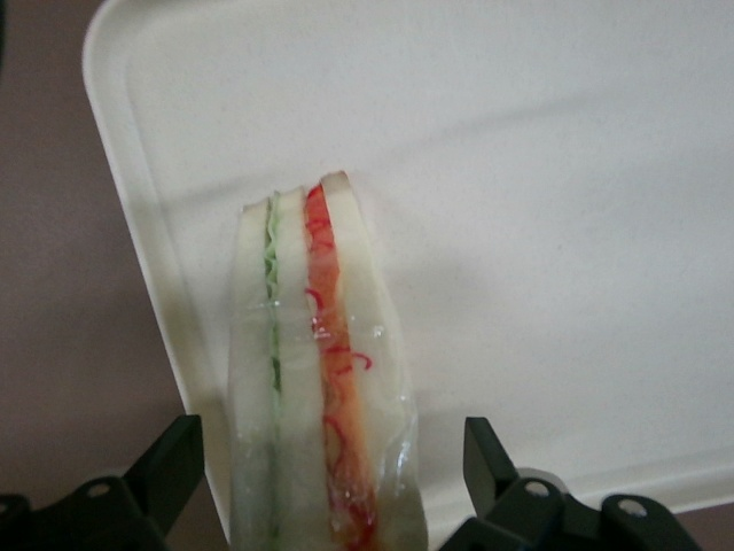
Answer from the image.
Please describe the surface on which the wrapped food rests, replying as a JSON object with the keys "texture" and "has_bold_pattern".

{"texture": "mostly smooth", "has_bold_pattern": false}

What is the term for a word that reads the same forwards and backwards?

Such a word is called a palindrome.

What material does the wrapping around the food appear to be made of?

The wrapping appears to be made of thin, transparent plastic film.

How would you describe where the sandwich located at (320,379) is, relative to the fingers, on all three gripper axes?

4 millimeters to the left, 25 millimeters up, 20 millimeters back

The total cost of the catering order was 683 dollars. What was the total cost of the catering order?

683 dollars.

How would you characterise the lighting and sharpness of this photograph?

The lighting is rather dim and the image is slightly soft and grainy.

